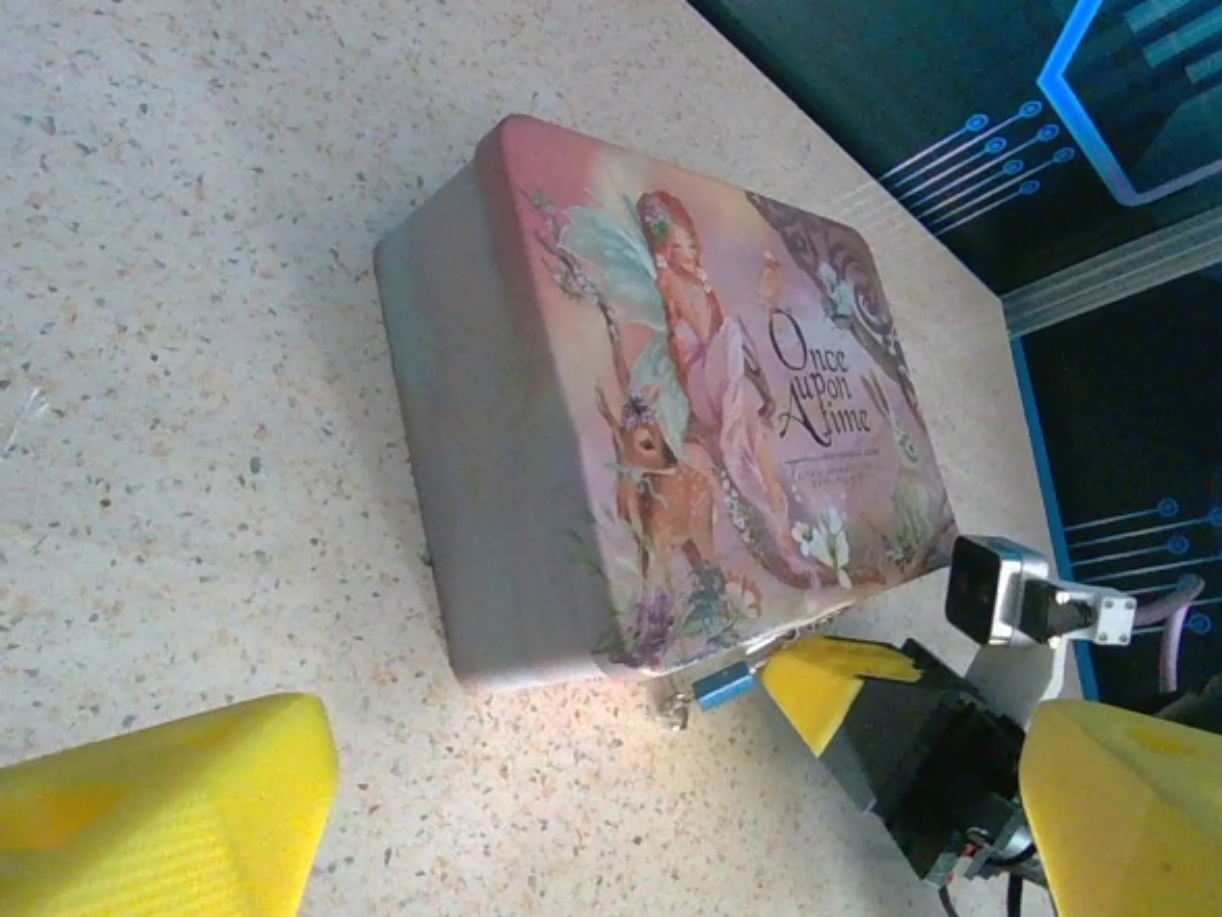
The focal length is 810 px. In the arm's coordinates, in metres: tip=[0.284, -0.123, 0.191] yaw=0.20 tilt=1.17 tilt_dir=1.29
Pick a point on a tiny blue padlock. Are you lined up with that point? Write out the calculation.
Tiny blue padlock: at (722, 689)
Going straight down, the gripper lands at: (151, 797)
Error right in the image ≈ 0.199 m
Error up in the image ≈ 0.054 m
Image right, in the arm's axes = (cos(yaw), sin(yaw)) = (cos(0.20), sin(0.20)) = (0.980, 0.199)
Image up, in the arm's axes = (-sin(yaw), cos(yaw)) = (-0.199, 0.980)
Move = error right × image right + error up × image up = 0.199 × (0.980, 0.199) + 0.054 × (-0.199, 0.980) = (0.184, 0.093) m
Goal = tip + move = (0.284, -0.123) + (0.184, 0.093) = (0.468, -0.030) m
Length of the move = √(0.184² + 0.093²) = 0.206 m
Lined up (within 0.02 m)? 0.206 ≥ 0.02, so no
